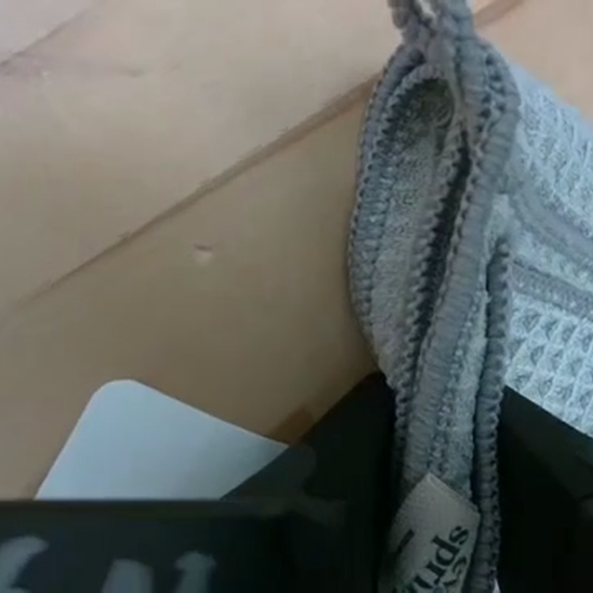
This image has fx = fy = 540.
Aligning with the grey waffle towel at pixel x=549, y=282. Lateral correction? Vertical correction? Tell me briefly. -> Translate 2.7 cm to the right and 2.1 cm up.
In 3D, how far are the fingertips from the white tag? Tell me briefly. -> That's about 3.4 cm.
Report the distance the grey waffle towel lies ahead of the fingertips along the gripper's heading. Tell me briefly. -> 1.1 cm or so.
